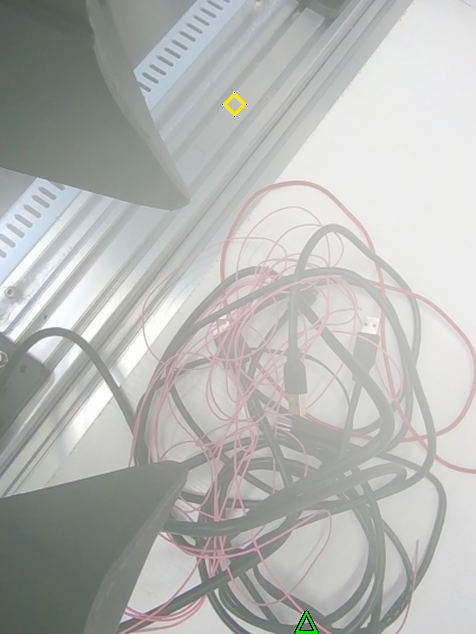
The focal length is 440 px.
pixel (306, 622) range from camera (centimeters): 30.0
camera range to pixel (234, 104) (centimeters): 40.2
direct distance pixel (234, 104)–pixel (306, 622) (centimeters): 42.2
